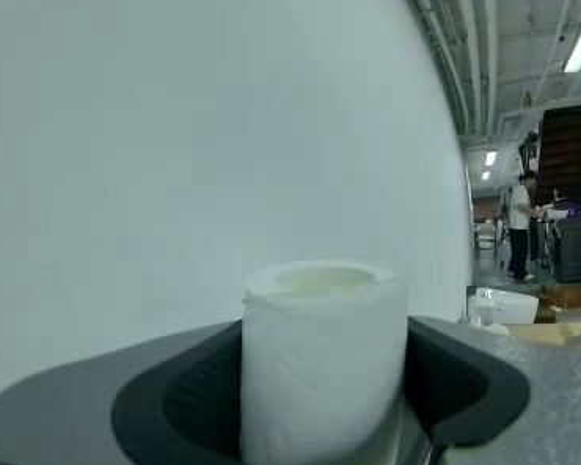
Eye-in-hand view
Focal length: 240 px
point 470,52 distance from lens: 1183 mm.
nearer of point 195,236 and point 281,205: Point 195,236.
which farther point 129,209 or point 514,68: Point 514,68.
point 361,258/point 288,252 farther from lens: Point 361,258.
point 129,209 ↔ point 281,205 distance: 92 mm.
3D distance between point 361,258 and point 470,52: 2097 mm.
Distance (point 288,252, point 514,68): 3318 mm.
